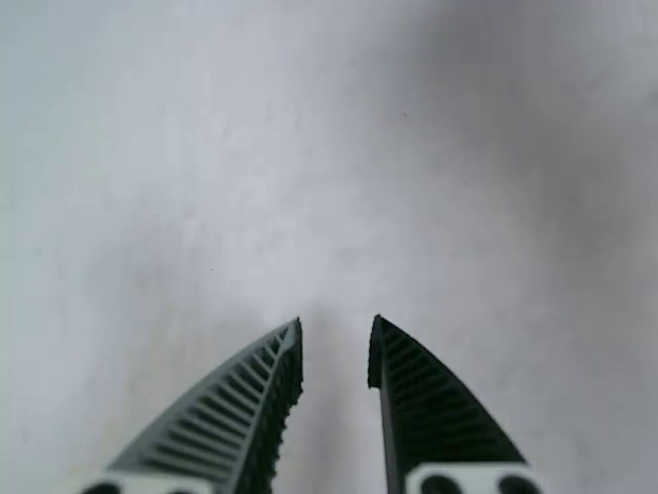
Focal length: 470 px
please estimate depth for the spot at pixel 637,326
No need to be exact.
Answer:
The spot at pixel 637,326 sits about 13 cm away.
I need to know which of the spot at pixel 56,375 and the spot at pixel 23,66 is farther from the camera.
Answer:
The farther one is the spot at pixel 23,66.
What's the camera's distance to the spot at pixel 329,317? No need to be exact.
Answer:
Roughly 15 cm from the viewpoint.
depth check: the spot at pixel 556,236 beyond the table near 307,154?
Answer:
Nope
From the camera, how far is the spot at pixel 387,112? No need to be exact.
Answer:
Around 16 cm.
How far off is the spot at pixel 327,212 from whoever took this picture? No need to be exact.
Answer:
About 16 cm from the camera.
